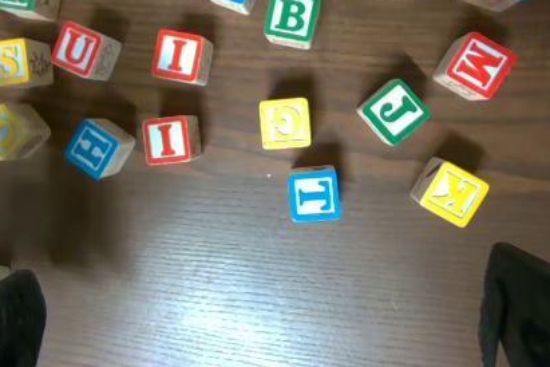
Looking at the gripper, is the yellow-faced cube at (x=285, y=115) off to its left or its right? Use a full sentence.
With the gripper as reference, the yellow-faced cube at (x=285, y=115) sits to the right.
Looking at the gripper, is the green-edged cube at (x=395, y=111) off to its left or its right? Use a full sentence.
With the gripper as reference, the green-edged cube at (x=395, y=111) sits to the right.
how far forward must the claw go to be level with the green-edged cube at (x=395, y=111)
(in millimeters) Use a full sentence.
Moving straight along its axis, the tool tip reaches the level of the green-edged cube at (x=395, y=111) after 170 mm.
